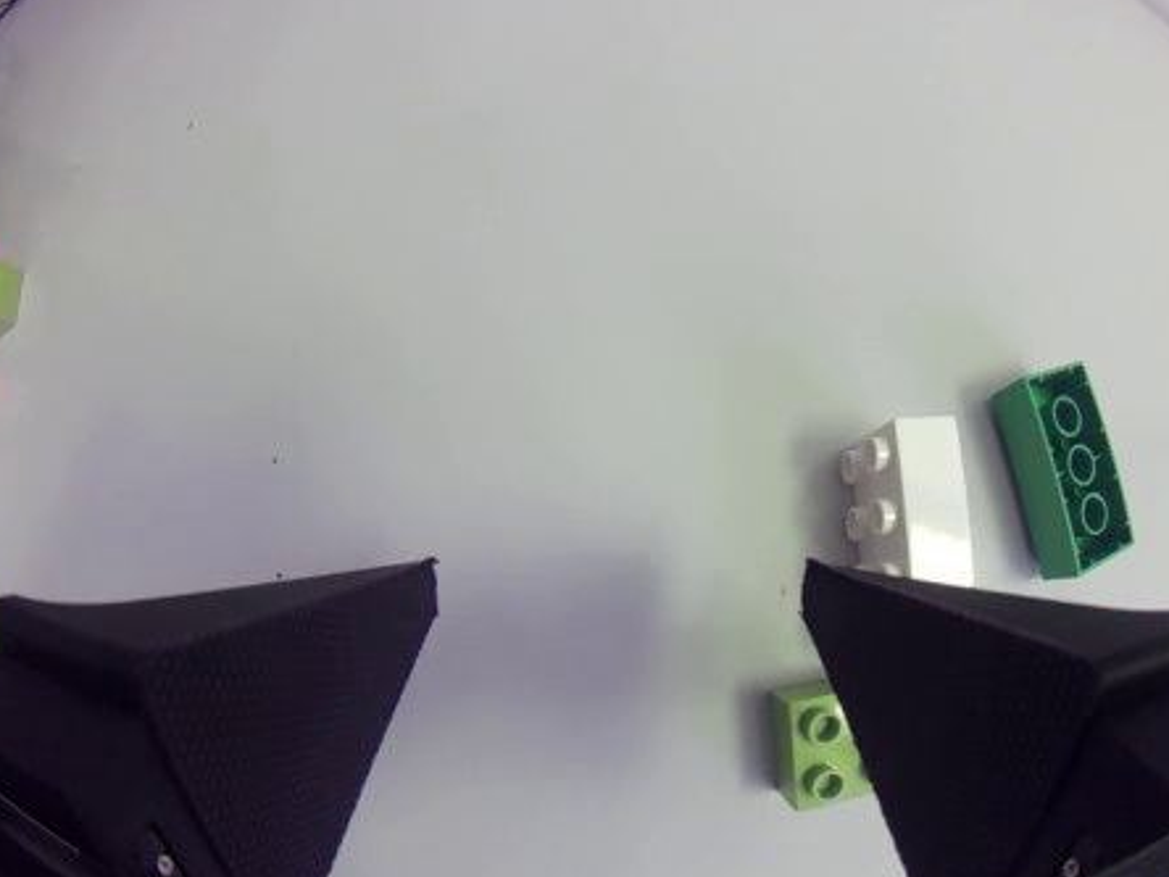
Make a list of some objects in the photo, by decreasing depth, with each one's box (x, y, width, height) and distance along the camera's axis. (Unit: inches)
1. teal toy brick: [990, 363, 145, 216], 5.8 in
2. white toy brick: [840, 416, 134, 169], 5.2 in
3. teal toy brick: [769, 679, 102, 132], 5.0 in

